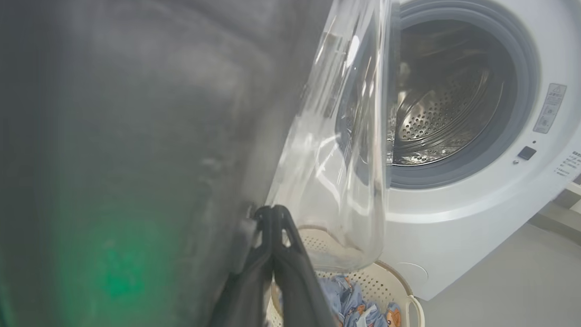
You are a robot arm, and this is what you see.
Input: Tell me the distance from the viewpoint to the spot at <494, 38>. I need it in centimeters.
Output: 38.3 cm
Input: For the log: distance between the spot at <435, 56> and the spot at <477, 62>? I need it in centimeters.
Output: 6.3 cm
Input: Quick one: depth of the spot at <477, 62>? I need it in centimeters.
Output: 41.5 cm
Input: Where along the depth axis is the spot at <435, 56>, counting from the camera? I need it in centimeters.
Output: 42.5 cm
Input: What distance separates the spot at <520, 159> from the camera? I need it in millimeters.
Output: 471 mm
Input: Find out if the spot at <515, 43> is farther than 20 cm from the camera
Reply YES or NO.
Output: YES
